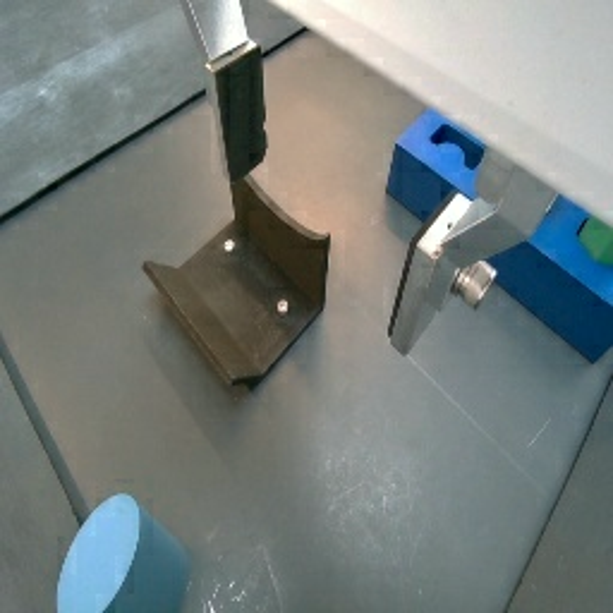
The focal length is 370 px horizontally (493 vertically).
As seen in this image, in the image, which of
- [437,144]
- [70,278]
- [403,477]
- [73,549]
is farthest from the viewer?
[437,144]

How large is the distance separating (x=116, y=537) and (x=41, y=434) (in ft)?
0.560

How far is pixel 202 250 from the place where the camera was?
363mm

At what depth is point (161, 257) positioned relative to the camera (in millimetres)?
369

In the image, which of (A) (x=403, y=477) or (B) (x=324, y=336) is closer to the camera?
(A) (x=403, y=477)

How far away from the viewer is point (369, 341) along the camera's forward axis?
0.330 m

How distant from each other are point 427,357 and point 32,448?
0.313 meters

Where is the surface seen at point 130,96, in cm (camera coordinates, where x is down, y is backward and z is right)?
(-18.8, -44.3, -20.2)

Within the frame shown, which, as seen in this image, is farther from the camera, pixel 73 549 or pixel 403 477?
pixel 403 477

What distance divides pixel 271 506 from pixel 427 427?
13.0cm

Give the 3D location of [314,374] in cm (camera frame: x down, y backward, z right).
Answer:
(4.3, -31.5, 1.3)

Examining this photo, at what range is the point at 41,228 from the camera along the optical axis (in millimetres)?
385

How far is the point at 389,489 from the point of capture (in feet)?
0.903

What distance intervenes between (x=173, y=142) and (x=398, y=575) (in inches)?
16.03

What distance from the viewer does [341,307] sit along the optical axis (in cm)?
34.5

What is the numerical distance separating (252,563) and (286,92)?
0.419 meters

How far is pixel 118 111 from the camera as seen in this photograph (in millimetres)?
436

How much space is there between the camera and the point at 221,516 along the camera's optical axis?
0.267 m

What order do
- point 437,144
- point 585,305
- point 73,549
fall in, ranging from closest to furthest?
point 73,549 → point 585,305 → point 437,144

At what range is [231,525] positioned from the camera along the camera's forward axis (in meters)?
0.264

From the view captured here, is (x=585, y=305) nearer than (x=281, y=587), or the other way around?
(x=281, y=587)

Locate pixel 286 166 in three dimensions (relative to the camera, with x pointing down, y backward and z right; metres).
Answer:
(-0.120, -0.428, -0.015)

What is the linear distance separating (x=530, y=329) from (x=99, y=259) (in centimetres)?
41.1
